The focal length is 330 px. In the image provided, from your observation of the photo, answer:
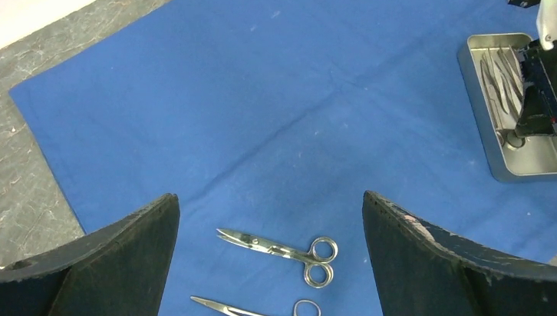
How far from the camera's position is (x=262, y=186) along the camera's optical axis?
1.320 feet

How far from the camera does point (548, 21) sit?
1.046 feet

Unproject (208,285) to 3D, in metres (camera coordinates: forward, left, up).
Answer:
(0.362, 0.077, -0.140)

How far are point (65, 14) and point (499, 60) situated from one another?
65.7 centimetres

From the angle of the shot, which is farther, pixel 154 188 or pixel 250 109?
pixel 250 109

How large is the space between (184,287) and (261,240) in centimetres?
9.8

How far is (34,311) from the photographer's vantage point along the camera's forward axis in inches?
2.25

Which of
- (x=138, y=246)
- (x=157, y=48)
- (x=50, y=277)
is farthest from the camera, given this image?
(x=157, y=48)

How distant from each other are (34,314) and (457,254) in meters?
0.088

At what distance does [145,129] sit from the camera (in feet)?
1.427

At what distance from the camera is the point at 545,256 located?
36.5 centimetres

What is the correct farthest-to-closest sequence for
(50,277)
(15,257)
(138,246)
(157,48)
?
(157,48), (15,257), (138,246), (50,277)

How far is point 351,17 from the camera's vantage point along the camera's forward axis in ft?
1.628

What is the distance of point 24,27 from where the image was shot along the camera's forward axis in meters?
0.511

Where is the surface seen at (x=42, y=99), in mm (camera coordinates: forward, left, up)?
(454, 329, 81)

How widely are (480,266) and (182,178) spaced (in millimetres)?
376

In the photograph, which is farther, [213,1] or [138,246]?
[213,1]

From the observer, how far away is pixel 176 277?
0.366 metres

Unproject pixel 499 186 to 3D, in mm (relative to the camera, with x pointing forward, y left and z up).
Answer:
(395, -264, -34)

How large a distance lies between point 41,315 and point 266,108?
396mm

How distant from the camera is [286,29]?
49.1 cm

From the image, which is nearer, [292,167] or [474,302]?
[474,302]

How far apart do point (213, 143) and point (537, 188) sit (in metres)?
0.396
